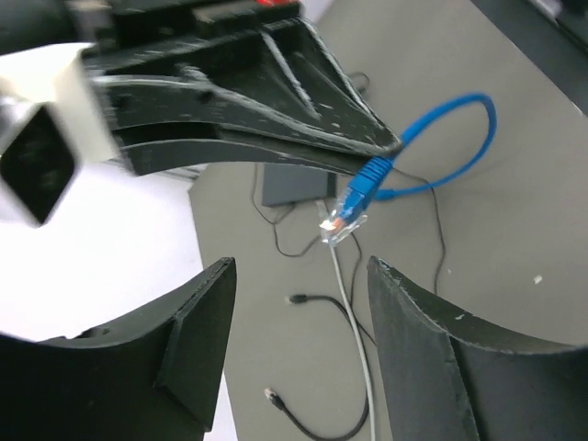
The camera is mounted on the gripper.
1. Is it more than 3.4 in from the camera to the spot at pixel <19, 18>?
Yep.
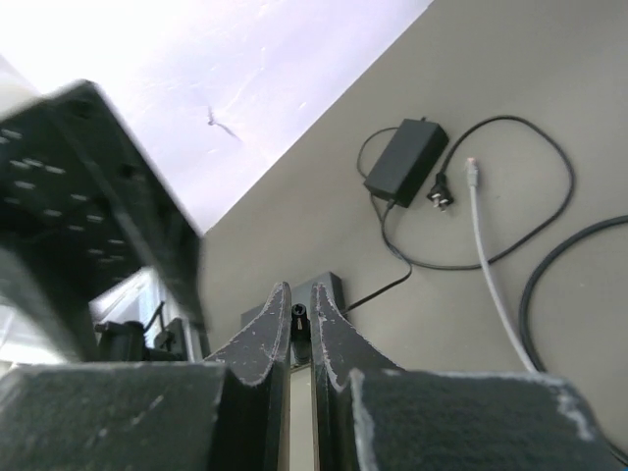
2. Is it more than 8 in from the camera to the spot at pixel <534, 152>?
Yep.
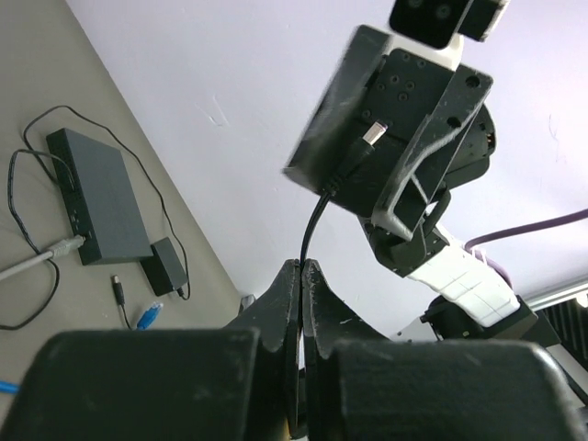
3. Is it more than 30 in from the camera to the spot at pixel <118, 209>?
Nope.
